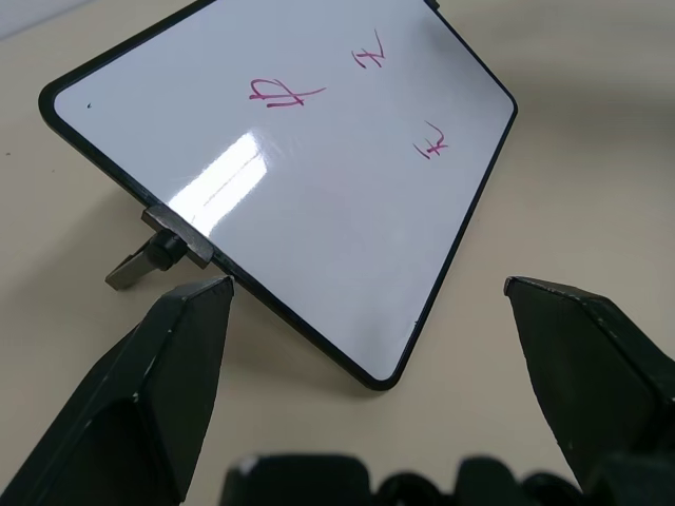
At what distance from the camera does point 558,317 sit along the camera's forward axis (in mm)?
82

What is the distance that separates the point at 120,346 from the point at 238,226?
0.126m

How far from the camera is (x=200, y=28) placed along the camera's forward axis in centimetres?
21.0

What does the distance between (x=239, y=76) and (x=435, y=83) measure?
0.491 ft

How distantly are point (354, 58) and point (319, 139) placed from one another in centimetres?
7.3

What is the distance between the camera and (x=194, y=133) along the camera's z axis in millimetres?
190

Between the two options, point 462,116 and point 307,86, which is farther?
point 462,116

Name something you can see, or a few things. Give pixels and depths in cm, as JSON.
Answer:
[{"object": "whiteboard", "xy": [315, 210], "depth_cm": 21.3}]

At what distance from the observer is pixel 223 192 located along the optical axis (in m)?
0.189

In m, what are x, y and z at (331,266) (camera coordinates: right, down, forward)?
(-0.003, 0.005, 0.208)

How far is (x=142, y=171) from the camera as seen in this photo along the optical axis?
6.77 inches

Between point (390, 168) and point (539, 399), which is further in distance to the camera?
point (390, 168)

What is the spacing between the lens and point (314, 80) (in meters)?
0.238

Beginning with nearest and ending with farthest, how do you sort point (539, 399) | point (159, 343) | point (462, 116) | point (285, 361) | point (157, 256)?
point (159, 343)
point (539, 399)
point (157, 256)
point (285, 361)
point (462, 116)

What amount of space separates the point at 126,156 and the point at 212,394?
125 mm

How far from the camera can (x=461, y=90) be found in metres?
0.312

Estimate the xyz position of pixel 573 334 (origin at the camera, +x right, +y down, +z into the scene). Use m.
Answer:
(0.044, 0.015, 0.077)

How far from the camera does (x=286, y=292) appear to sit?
0.629 ft
